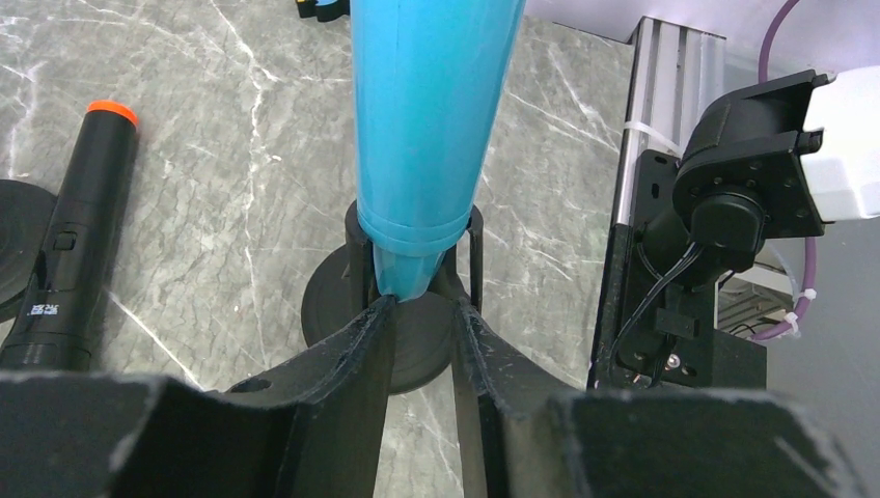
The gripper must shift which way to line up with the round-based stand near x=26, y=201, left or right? left
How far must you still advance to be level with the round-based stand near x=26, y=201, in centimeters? 14.2
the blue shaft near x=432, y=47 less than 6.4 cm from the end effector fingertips no
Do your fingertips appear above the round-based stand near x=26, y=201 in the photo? no
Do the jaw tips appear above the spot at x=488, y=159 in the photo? no
